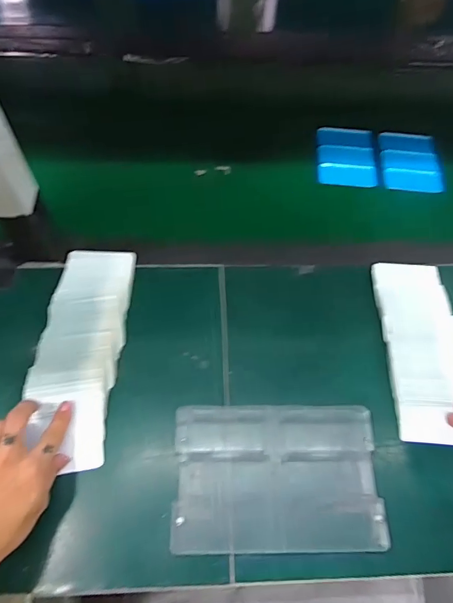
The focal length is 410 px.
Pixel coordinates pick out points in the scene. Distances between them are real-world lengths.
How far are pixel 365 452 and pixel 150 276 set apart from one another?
1.030ft

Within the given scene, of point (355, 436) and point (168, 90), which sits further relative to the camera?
point (168, 90)

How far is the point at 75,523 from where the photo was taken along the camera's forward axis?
0.401 meters

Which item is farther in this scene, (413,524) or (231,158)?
(231,158)

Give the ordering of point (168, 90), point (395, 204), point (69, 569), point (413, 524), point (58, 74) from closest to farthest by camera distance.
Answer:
point (69, 569) → point (413, 524) → point (395, 204) → point (58, 74) → point (168, 90)

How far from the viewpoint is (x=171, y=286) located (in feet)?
1.689

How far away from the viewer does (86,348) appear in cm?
45.9

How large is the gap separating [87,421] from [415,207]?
0.540 meters

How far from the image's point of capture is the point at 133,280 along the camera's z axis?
51.4 cm

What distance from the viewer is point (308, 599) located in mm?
575

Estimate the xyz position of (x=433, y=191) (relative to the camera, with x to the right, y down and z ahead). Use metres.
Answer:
(0.304, -0.162, 0.607)

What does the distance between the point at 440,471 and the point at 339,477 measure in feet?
0.405

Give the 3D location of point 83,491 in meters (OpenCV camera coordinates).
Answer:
(-0.142, 0.190, 0.412)

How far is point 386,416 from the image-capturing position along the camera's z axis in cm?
45.8

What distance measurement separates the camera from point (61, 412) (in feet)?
1.395

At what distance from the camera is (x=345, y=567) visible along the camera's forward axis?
1.365 feet

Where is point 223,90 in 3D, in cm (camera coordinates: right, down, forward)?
(-0.6, -41.3, 80.7)

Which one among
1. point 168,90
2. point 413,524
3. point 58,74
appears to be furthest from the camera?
point 168,90

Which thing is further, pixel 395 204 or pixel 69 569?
pixel 395 204

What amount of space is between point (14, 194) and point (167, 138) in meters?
0.478

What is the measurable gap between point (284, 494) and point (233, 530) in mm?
59

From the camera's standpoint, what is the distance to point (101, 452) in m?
0.428

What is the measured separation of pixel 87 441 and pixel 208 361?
15.5cm
